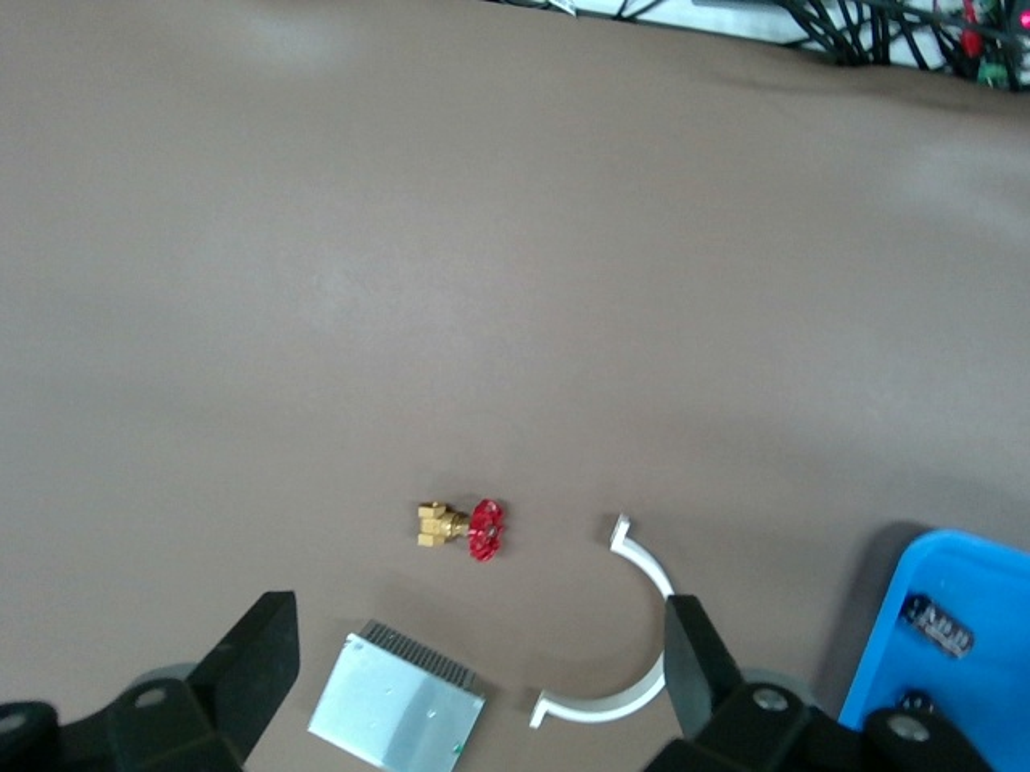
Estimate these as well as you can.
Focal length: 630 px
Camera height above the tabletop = 546 mm.
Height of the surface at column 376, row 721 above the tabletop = 37 mm.
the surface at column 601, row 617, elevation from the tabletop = 0 mm.
